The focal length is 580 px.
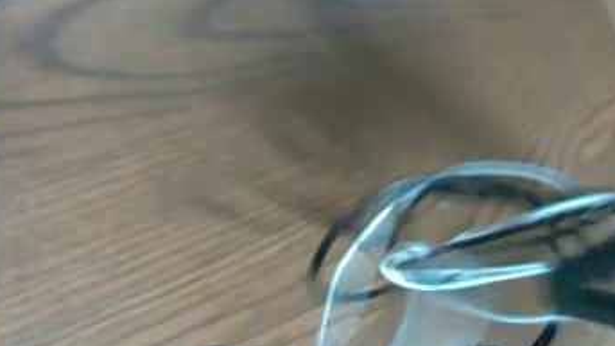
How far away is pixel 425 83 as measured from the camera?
0.546 meters

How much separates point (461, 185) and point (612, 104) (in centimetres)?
36.9

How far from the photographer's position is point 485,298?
50.3 centimetres

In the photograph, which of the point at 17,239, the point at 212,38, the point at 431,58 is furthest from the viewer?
the point at 431,58

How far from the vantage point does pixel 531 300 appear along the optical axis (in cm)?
53.7

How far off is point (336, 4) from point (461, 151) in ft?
0.588

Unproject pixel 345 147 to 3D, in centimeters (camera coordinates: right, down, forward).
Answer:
(3.1, -2.0, 46.3)

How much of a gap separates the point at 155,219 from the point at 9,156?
0.085 meters

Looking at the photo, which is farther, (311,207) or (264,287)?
(311,207)

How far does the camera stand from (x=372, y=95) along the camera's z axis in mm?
499

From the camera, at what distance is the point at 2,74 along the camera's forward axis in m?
0.337

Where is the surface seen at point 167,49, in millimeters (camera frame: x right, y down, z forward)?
(-93, -84, 402)

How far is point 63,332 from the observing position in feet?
1.031

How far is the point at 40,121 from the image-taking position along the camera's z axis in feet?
1.119

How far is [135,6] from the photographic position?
0.398 metres

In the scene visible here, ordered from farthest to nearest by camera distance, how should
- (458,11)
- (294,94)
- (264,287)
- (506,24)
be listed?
(506,24), (458,11), (294,94), (264,287)

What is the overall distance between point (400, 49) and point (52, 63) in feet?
1.002

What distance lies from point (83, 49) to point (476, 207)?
0.353 metres

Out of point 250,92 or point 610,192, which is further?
point 610,192

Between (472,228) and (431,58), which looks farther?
(431,58)

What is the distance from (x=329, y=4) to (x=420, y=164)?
160mm

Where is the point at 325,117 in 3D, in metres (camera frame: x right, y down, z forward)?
(0.015, -0.044, 0.462)

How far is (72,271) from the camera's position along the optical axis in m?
0.326
